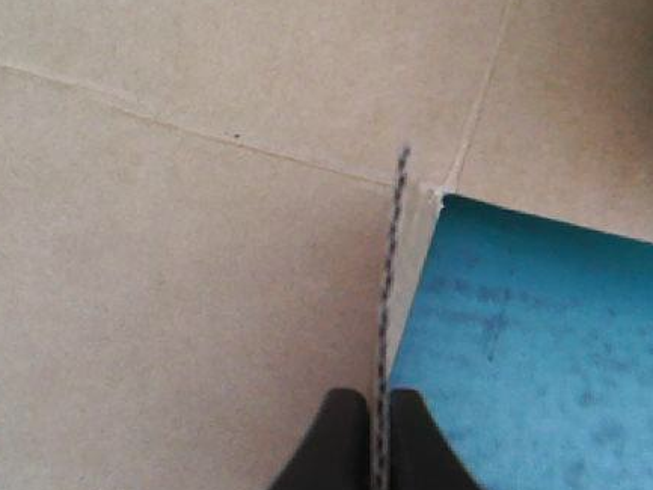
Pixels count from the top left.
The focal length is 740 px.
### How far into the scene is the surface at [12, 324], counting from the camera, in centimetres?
20.0 centimetres.

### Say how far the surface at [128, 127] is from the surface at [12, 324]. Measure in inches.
2.4 inches.

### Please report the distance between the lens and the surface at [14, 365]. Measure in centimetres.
19.8 centimetres.

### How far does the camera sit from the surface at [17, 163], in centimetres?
20.9 centimetres.

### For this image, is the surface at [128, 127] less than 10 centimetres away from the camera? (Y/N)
N.

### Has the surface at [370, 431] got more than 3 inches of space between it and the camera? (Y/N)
Y.

